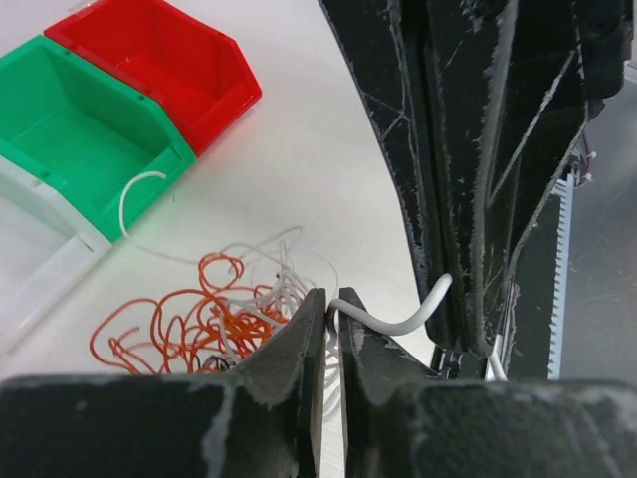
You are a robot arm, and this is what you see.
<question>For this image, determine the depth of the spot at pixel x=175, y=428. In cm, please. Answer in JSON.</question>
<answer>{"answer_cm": 3.1}</answer>
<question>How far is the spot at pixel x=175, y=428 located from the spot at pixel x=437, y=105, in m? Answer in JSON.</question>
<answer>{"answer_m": 0.080}</answer>
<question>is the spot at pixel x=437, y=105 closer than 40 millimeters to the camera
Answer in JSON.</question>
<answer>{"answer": false}</answer>
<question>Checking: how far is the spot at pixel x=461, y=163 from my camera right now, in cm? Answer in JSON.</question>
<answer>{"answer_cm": 9.1}</answer>
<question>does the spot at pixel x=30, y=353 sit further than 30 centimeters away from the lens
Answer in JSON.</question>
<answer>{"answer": true}</answer>
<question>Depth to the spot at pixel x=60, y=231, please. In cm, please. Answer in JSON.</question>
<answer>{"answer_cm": 41.6}</answer>
